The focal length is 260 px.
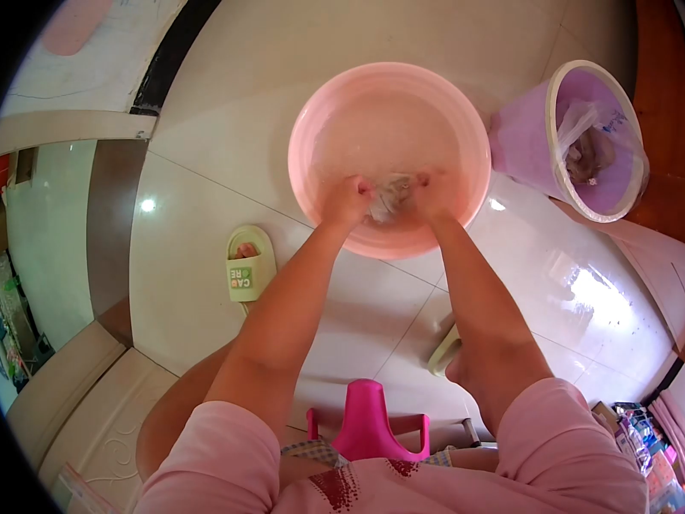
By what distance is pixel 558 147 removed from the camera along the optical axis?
0.656 ft

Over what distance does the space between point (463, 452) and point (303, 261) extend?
394 mm

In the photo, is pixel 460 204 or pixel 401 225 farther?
pixel 401 225

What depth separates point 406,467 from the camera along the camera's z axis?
189 mm

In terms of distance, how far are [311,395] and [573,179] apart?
0.82 metres

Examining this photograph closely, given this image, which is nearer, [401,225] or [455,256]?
[455,256]

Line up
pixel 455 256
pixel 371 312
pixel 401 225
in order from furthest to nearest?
1. pixel 371 312
2. pixel 401 225
3. pixel 455 256

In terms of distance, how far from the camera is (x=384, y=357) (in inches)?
24.05

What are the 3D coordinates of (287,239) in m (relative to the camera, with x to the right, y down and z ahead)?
(-0.112, -0.035, 0.528)

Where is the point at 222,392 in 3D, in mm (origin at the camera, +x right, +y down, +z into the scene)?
(-116, 125, 205)

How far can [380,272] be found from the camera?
1.827 feet

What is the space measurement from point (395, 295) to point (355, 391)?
28.5 centimetres

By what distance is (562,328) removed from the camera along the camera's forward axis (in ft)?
1.95

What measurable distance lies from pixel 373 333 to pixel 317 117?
1.552 feet

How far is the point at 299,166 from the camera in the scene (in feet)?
1.32

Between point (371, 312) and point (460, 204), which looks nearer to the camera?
point (460, 204)

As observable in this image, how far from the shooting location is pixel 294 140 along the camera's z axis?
38.2 cm

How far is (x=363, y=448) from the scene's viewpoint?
48.5 centimetres

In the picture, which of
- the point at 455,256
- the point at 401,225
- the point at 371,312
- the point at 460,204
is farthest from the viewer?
the point at 371,312

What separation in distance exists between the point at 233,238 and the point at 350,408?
48.1 centimetres

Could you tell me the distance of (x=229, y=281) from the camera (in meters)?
0.51

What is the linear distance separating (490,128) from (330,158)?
0.33m

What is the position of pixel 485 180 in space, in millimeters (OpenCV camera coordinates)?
(229, -127, 368)
